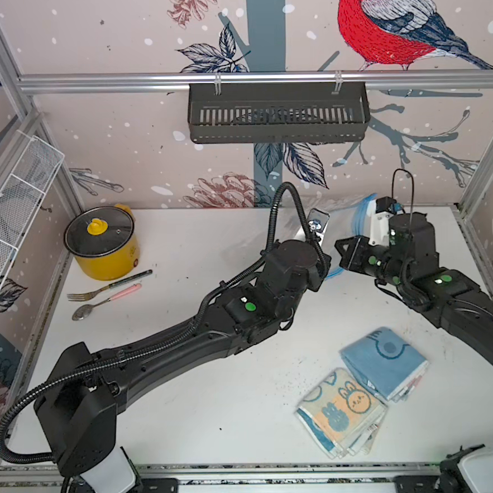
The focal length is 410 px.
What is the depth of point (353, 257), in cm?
71.9
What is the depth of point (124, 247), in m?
0.990
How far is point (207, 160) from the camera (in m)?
1.152
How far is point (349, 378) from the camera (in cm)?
88.4
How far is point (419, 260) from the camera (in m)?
0.621
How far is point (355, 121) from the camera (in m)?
0.944
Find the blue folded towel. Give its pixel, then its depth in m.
(384, 360), 0.904 m
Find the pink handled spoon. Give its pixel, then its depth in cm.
(85, 310), 101.5 cm
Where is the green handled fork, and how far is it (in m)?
(73, 297), 1.029 m
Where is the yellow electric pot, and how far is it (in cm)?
(102, 240), 109.0 cm
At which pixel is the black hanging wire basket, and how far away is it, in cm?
(216, 116), 94.8 cm
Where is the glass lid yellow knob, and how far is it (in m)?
(101, 230), 0.996 m
